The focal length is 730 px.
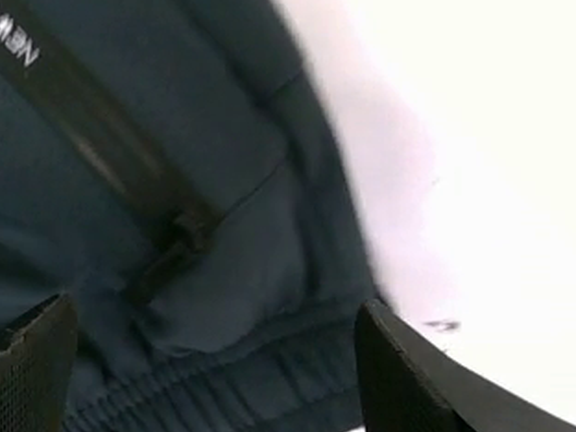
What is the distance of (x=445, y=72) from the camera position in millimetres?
195

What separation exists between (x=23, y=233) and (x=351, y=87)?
90 millimetres

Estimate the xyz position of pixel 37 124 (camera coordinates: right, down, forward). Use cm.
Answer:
(-5.6, -2.0, 15.9)

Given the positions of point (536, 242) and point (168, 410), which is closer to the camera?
point (168, 410)

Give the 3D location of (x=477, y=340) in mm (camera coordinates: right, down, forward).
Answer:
(58, 39, 229)

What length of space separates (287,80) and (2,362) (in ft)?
0.323

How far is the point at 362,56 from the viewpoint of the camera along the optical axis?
0.187m

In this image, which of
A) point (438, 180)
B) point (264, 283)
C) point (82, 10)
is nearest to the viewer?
point (82, 10)

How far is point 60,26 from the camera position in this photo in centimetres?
15.6

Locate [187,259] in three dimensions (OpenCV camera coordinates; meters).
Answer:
(-0.024, 0.010, 0.172)

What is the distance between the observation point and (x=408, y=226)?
8.19 inches

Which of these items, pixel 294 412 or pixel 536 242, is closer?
pixel 294 412

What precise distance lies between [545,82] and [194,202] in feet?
0.344

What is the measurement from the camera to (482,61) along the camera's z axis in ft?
0.647

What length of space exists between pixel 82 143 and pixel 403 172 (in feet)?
0.288

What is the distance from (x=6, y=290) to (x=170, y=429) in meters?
0.056

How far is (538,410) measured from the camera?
93 millimetres

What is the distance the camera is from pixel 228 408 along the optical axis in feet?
0.619

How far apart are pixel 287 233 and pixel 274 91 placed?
1.37 inches

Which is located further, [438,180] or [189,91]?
[438,180]

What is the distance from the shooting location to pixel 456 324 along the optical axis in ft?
0.737

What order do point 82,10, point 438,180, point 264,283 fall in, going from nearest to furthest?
point 82,10, point 264,283, point 438,180

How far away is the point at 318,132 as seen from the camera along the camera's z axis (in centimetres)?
18.0
